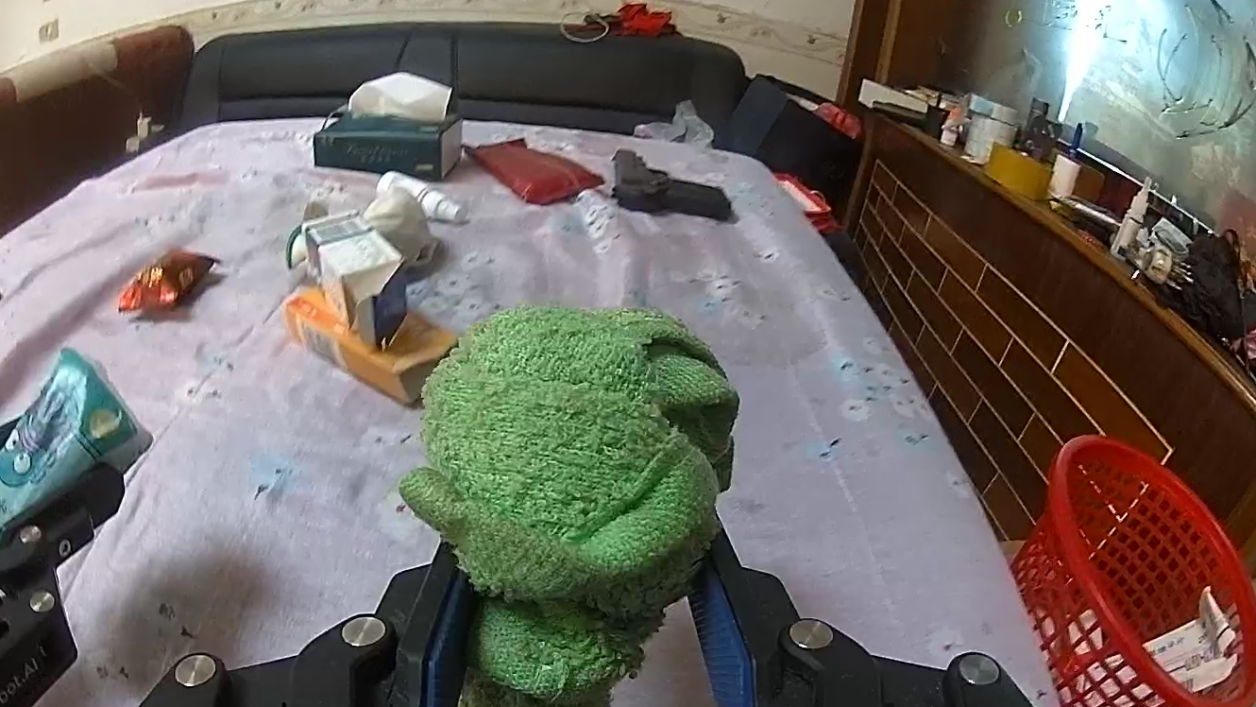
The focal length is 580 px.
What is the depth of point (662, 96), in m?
1.443
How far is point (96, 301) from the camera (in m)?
0.313
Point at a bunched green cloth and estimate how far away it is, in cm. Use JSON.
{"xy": [583, 437], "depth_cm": 9.0}
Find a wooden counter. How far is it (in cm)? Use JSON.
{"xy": [1064, 285], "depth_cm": 52.4}
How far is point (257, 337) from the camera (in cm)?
30.8
